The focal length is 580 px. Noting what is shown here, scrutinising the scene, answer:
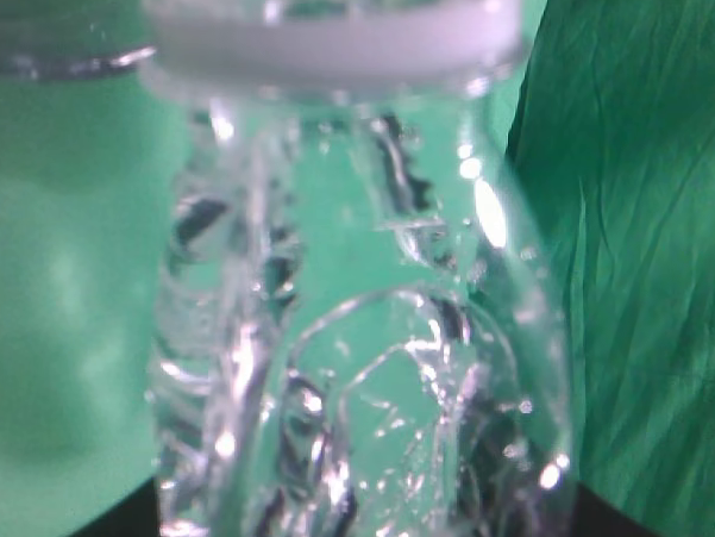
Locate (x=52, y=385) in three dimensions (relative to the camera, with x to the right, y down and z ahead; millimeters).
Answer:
(-75, 29, 147)

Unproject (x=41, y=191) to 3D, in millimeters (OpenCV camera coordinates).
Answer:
(-73, -18, 136)

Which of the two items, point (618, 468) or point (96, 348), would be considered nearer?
point (96, 348)

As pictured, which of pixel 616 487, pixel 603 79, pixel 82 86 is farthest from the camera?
pixel 603 79

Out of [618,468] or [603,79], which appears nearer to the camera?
[618,468]

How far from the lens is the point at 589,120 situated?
1.367 feet

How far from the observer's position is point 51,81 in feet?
0.44

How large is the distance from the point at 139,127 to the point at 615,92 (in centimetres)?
36.6

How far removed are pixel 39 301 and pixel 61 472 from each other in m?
0.05

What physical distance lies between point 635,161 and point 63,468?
0.38m

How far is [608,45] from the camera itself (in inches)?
16.76

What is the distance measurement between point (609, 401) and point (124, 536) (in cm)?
36.1

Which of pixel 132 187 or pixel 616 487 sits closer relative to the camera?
pixel 132 187

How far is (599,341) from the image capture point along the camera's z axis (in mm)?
383

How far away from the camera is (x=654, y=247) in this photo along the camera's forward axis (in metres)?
0.38

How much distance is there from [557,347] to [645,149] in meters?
0.15

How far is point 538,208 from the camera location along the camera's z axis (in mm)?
415

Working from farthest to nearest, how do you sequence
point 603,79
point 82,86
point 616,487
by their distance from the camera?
point 603,79 > point 616,487 > point 82,86

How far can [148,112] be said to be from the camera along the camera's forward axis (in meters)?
0.16

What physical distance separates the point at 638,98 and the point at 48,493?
1.359ft

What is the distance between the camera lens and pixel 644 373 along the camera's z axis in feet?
1.21

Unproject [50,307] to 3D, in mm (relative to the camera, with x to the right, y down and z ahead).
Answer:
(-74, 9, 143)

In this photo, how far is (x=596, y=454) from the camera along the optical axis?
0.37 meters
